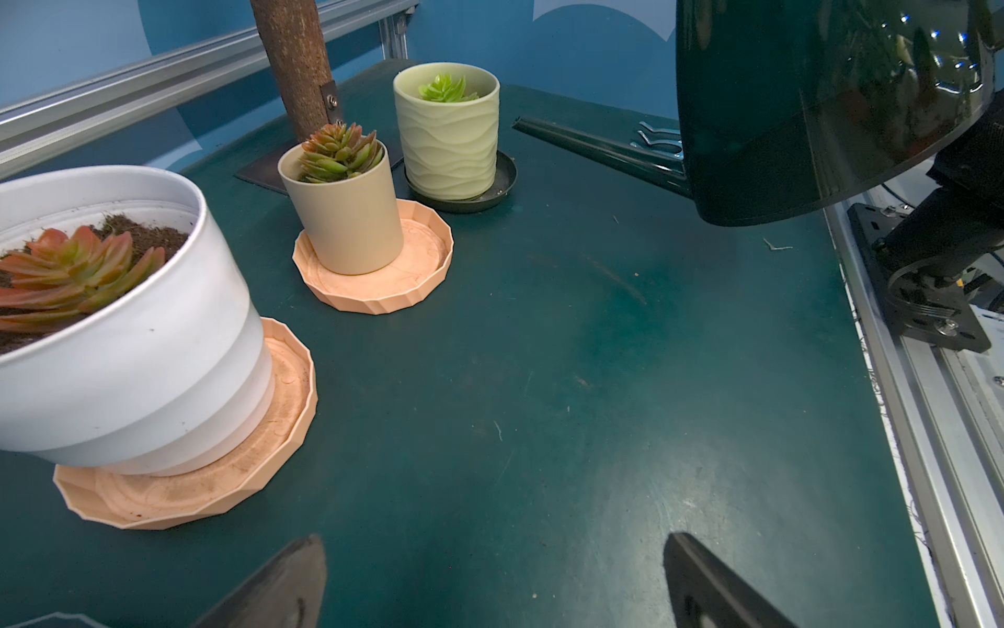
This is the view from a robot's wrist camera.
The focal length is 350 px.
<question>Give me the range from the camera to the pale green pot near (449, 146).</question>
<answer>342 millimetres.</answer>
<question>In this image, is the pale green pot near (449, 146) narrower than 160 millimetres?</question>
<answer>Yes.</answer>
